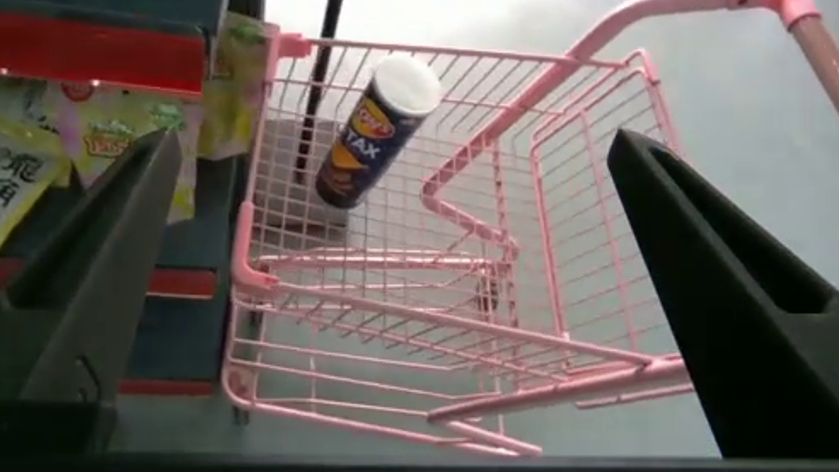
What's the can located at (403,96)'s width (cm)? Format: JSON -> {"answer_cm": 5.9}
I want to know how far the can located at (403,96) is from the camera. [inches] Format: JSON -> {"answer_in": 20.4}
